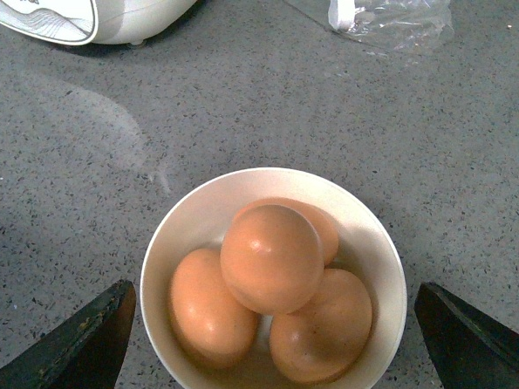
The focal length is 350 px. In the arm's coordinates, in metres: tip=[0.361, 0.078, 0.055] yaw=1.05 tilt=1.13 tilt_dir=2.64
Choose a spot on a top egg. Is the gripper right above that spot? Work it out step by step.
Top egg: pixel (272, 258)
Going straight down, the gripper lands at: (262, 355)
Offset right in the image ≈ 0.002 m
Offset up in the image ≈ 0.018 m
Image right, in the arm's axes = (cos(yaw), sin(yaw)) = (cos(1.05), sin(1.05)) = (0.498, 0.867)
Image up, in the arm's axes = (-sin(yaw), cos(yaw)) = (-0.867, 0.498)
Move = offset right · image right + offset up · image up = 0.002 · (0.498, 0.867) + 0.018 · (-0.867, 0.498) = (-0.015, 0.011) m
New position = tip + move = (0.361, 0.078) + (-0.015, 0.011) = (0.346, 0.089) m
Distance to move = √((-0.015)² + 0.011²) = 0.019 m
Lined up (within 0.02 m)? 0.019 < 0.02, so yes
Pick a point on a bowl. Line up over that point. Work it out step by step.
Bowl: pixel (188, 214)
Going straight down, the gripper lands at: (262, 355)
Offset right in the image ≈ -0.036 m
Offset up in the image ≈ 0.059 m
Image right, in the arm's axes = (cos(yaw), sin(yaw)) = (cos(1.05), sin(1.05)) = (0.498, 0.867)
Image up, in the arm's axes = (-sin(yaw), cos(yaw)) = (-0.867, 0.498)
Move = offset right · image right + offset up · image up = -0.036 · (0.498, 0.867) + 0.059 · (-0.867, 0.498) = (-0.069, -0.002) m
New position = tip + move = (0.361, 0.078) + (-0.069, -0.002) = (0.292, 0.076) m
Distance to move = √((-0.069)² + (-0.002)²) = 0.069 m
Already lined up (within 0.02 m)? 0.069 ≥ 0.02, so no
